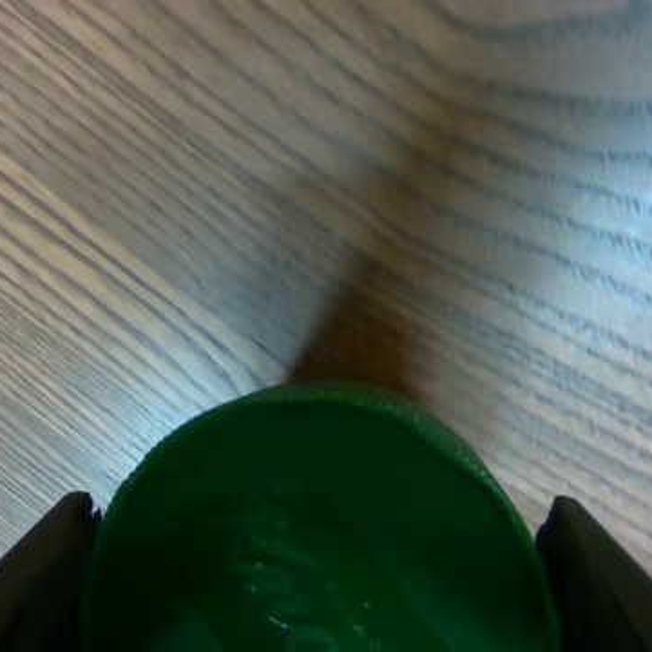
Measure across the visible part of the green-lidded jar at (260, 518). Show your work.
Real span ≈ 5.6 cm
Endpoints: (104, 518), (518, 518)
Span in pixels = 518 − 104 = 414 px
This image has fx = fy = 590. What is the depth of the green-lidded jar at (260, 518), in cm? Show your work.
Depth = focal length × real span / span in pixels = 590 × 5.6 / 414 = 8.0 cm
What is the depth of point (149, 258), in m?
0.17
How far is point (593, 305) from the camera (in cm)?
14.5
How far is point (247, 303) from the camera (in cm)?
16.8
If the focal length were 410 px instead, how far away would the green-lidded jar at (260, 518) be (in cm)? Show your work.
Depth = focal length × real span / span in pixels = 410 × 5.6 / 414 = 5.5 cm
